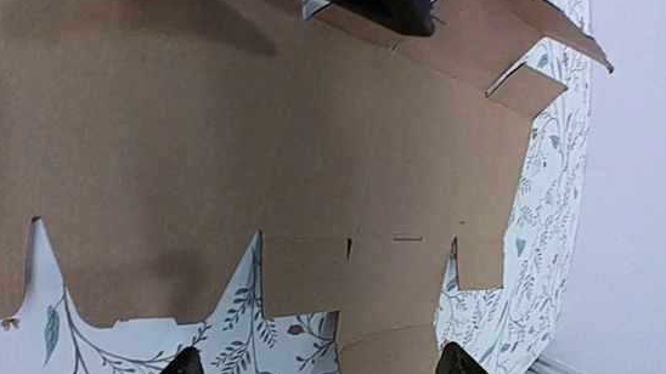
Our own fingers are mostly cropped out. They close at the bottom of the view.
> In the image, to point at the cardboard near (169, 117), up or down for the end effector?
up
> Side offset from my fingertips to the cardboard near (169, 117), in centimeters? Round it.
6 cm to the left
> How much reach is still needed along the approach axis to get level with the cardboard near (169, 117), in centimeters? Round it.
approx. 9 cm
